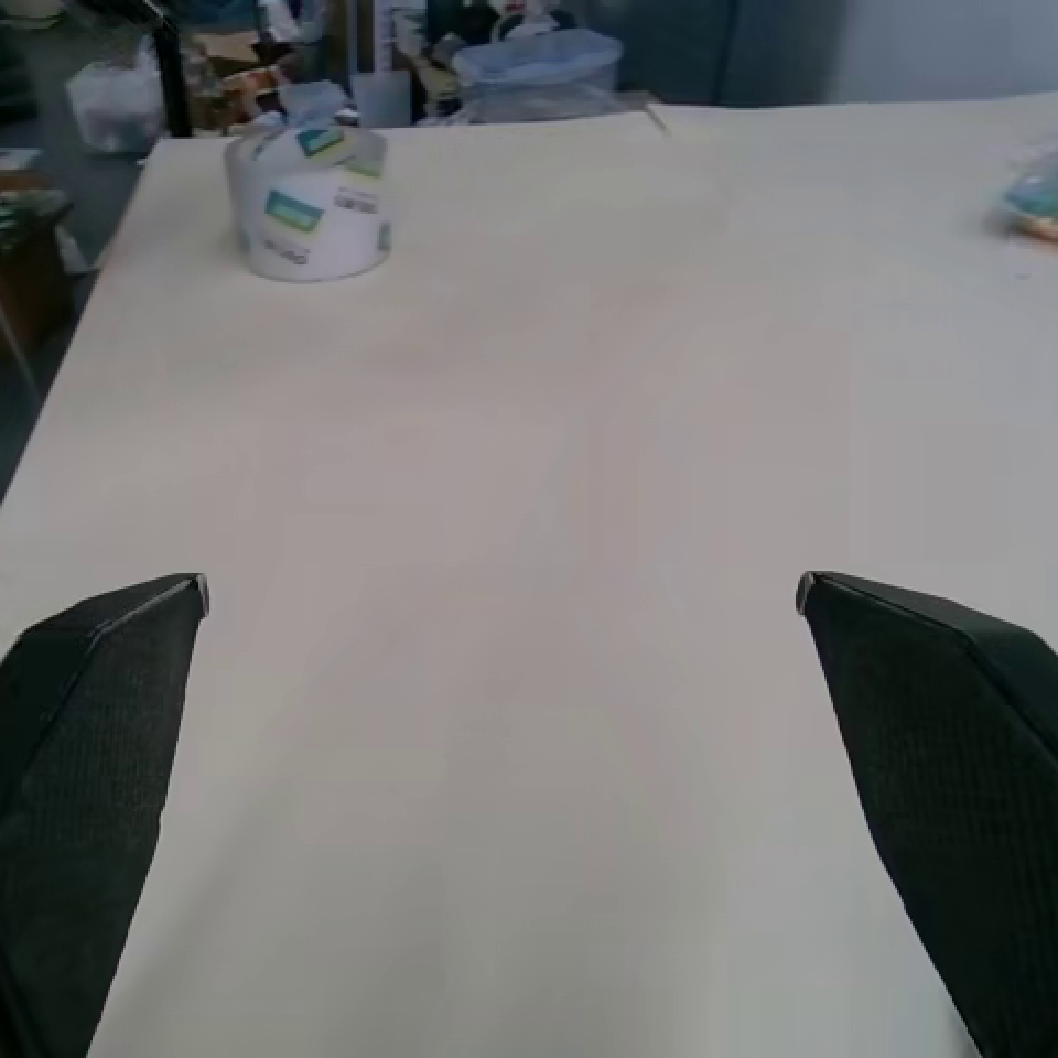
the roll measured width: 0.08 m
